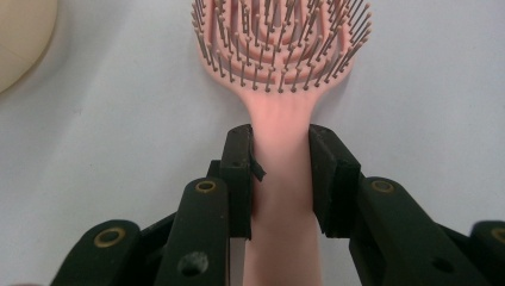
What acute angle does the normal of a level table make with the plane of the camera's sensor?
80 deg

